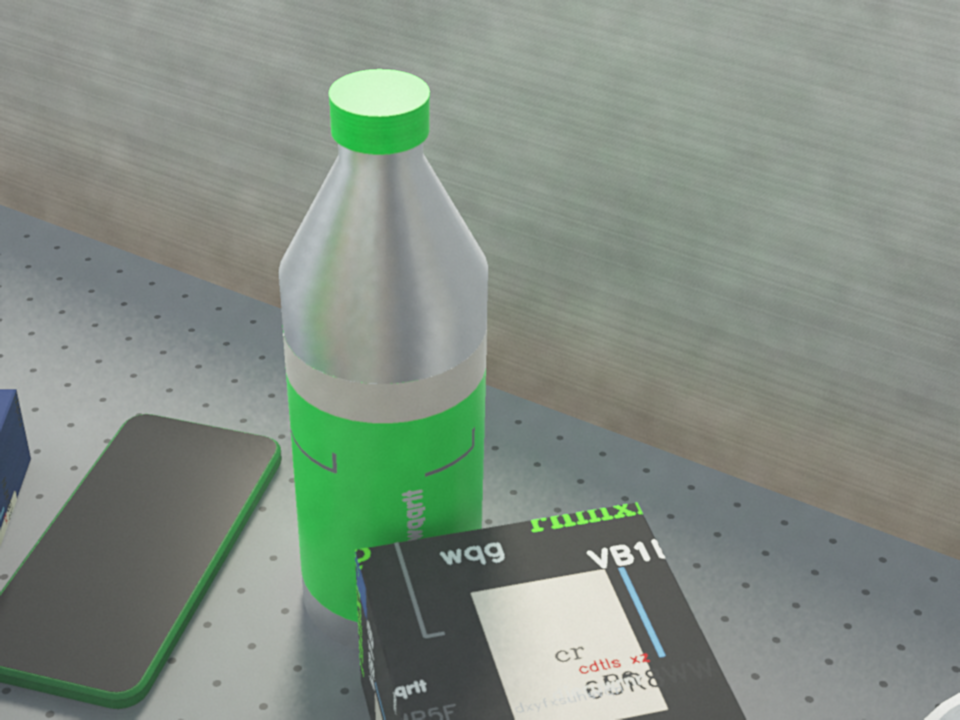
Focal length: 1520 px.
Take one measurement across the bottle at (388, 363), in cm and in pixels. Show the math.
Actual span ≈ 16.1 cm
Edges: (369, 70), (401, 541)
Apparent span = sqrt((401 - 369)^2 + (541 - 70)^2) = 472 px
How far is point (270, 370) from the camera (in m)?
0.689
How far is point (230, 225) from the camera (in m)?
0.819
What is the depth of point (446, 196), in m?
0.478
